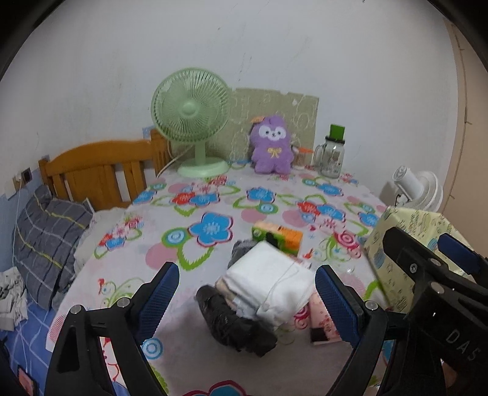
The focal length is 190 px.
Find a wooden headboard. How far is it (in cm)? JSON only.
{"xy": [101, 167], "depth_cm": 65.8}
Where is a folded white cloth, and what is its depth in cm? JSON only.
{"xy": [271, 283], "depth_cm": 18.3}
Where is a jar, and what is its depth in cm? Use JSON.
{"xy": [332, 155], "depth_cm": 56.8}
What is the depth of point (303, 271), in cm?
19.7
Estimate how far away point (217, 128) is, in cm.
47.3
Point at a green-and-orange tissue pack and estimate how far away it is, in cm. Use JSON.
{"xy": [278, 235], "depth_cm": 25.3}
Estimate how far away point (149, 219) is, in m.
0.36
